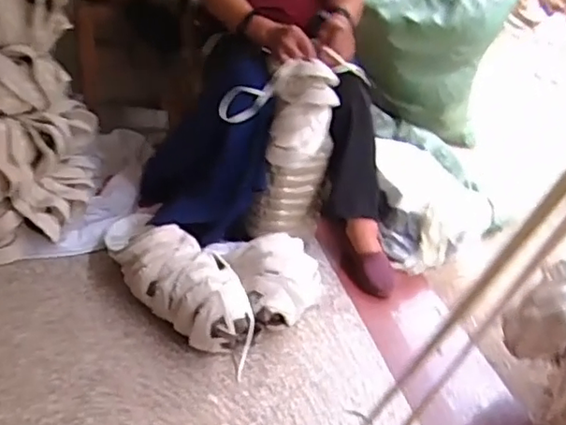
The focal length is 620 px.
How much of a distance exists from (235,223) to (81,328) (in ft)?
1.42

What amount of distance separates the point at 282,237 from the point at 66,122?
586 mm

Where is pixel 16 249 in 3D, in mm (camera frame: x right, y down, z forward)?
(-583, 81, 1345)

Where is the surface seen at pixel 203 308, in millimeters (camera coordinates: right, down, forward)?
(-145, 174, 1124)

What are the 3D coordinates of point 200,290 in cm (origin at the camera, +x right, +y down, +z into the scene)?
(-15.1, 14.4, 113.6)

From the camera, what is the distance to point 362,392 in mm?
1145

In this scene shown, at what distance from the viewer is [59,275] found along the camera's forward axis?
1325 millimetres

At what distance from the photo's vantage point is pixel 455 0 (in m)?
2.10

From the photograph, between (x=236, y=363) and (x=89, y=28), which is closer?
(x=236, y=363)

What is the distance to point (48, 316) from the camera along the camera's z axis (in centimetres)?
121.9

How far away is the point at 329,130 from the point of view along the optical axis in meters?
1.42

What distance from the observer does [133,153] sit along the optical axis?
5.916 feet

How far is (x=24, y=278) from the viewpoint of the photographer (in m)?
1.31

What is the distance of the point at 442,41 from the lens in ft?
7.00

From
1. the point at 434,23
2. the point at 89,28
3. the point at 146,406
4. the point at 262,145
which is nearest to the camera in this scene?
the point at 146,406

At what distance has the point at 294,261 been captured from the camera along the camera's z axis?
4.264 feet

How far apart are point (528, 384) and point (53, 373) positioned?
90.4 cm

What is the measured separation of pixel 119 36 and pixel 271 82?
2.304ft

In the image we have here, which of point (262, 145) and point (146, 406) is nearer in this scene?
point (146, 406)

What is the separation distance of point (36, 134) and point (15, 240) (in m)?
0.24

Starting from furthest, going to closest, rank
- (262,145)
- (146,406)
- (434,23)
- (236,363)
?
(434,23), (262,145), (236,363), (146,406)

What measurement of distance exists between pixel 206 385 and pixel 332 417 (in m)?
0.23

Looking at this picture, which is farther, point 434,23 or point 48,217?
point 434,23
